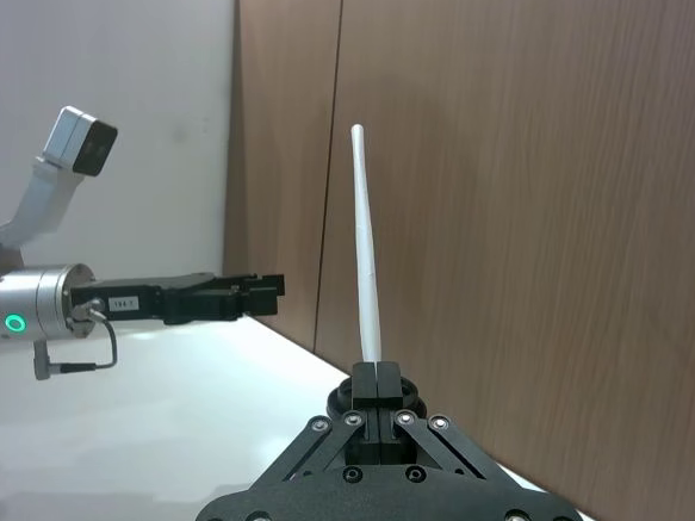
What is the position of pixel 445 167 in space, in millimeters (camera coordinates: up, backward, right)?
(109, -553, 115)

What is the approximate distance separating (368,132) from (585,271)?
1.135 feet

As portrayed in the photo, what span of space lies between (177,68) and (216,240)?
34.8cm

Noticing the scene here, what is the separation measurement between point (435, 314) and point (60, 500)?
0.427 m

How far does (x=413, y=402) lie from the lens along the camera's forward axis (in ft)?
0.487

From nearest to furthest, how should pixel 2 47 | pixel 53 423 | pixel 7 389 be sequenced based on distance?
pixel 53 423, pixel 7 389, pixel 2 47

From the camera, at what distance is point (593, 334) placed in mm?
429

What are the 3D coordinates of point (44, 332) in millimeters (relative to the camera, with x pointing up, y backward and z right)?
(-51, -329, -215)

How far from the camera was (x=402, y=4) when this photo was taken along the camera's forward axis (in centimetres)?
59.1

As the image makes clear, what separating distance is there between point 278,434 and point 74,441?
0.218 metres

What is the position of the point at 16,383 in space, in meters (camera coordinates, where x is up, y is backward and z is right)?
(-0.163, -0.611, -0.438)

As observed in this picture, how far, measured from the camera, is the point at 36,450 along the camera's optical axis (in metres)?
0.480

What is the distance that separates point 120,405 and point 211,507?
1.822ft

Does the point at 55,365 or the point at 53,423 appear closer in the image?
the point at 55,365

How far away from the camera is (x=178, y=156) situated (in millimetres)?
925

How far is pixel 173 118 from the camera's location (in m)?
0.904

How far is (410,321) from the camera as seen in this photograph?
1.995 ft

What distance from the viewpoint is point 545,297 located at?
0.463m

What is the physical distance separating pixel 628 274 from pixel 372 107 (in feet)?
1.271

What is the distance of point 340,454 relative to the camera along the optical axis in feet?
0.400

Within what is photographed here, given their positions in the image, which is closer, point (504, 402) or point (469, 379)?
point (504, 402)

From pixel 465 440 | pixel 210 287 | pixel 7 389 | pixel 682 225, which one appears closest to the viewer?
pixel 465 440
